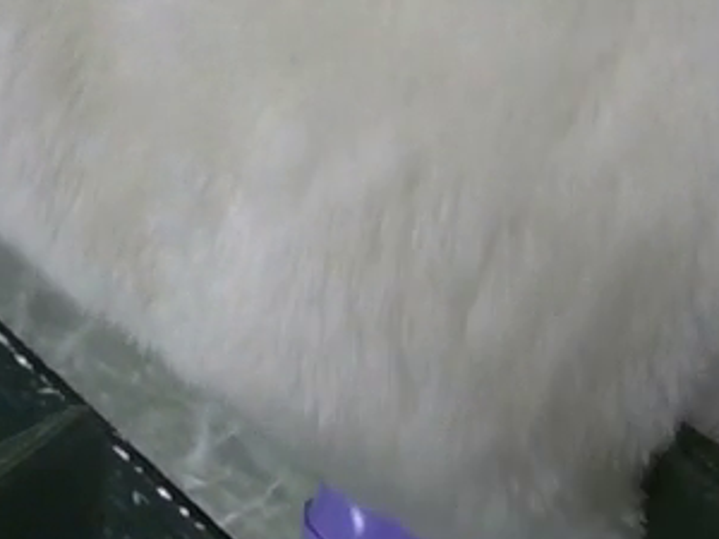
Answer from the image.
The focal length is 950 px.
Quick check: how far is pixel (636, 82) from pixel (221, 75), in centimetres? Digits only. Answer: 5.5
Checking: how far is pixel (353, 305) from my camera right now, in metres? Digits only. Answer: 0.126
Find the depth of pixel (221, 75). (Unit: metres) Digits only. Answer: 0.131
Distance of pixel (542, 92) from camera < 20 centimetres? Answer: Yep
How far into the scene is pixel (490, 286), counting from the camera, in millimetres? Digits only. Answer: 123
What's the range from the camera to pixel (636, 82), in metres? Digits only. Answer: 0.118
